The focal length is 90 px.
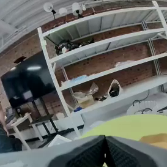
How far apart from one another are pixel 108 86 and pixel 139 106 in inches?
32.03

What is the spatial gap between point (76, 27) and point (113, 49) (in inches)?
33.82

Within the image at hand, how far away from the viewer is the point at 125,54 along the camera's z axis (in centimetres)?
180.3

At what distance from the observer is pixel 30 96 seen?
5.483 ft

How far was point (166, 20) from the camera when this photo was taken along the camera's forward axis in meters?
1.511

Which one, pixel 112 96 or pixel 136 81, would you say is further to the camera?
pixel 136 81

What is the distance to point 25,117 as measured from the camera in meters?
1.857

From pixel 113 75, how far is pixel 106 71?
0.691 metres

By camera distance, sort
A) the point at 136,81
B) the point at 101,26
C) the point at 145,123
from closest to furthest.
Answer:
the point at 145,123 < the point at 101,26 < the point at 136,81

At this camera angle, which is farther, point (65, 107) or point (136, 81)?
point (136, 81)

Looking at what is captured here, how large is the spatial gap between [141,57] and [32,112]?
9.210 ft

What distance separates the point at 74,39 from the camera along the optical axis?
1.863m

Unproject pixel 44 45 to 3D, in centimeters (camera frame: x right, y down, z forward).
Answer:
(-58.5, -55.3, 131.7)

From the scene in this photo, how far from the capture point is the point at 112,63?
6.089 ft

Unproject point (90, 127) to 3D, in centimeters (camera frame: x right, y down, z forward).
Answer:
(10.2, 79.8, 156.9)

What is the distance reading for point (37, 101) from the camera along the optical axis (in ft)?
6.832

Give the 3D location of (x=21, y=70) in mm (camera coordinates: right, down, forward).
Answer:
(-1140, -254, 1613)

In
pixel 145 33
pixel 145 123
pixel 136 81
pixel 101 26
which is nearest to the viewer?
pixel 145 123

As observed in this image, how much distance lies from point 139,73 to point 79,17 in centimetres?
161.1

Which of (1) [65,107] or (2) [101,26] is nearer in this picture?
(1) [65,107]

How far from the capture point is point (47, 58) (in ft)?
4.341

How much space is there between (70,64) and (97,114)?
4.011ft

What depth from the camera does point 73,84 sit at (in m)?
1.326
